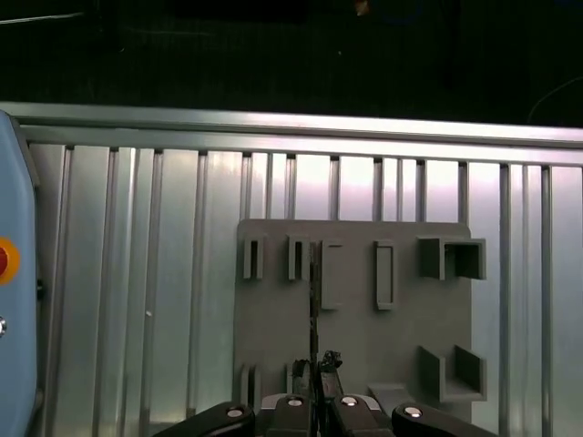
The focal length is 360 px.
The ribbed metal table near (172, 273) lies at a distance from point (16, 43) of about 125 centimetres.
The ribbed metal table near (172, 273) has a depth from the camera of 31 centimetres.
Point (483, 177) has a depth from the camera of 33 centimetres.
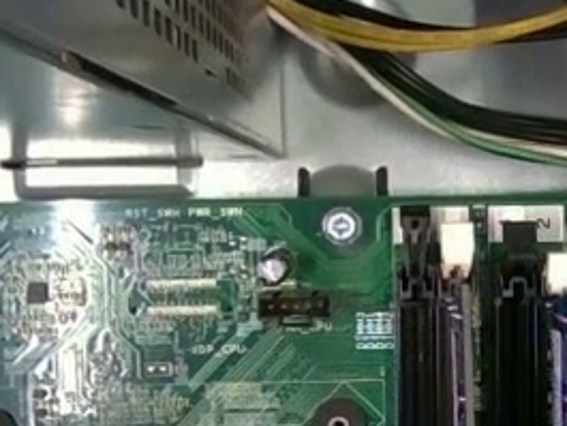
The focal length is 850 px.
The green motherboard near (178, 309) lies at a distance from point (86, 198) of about 3 centimetres.
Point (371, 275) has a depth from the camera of 18 centimetres.
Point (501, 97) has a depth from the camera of 19 centimetres.
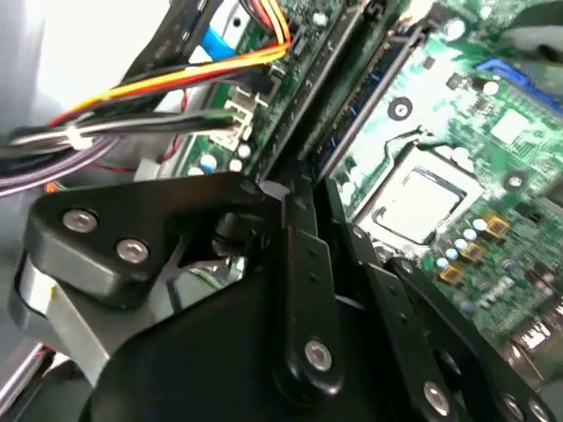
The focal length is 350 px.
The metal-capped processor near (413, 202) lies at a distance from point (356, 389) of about 13 centimetres.
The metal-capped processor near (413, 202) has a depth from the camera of 18 centimetres.
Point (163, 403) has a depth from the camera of 5 centimetres.
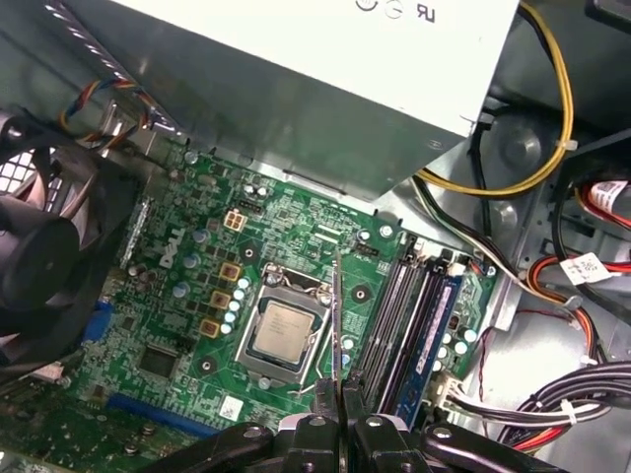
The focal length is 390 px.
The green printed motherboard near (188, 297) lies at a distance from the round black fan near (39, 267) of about 11 centimetres.
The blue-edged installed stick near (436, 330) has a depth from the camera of 23 centimetres.
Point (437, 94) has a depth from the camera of 11 centimetres.
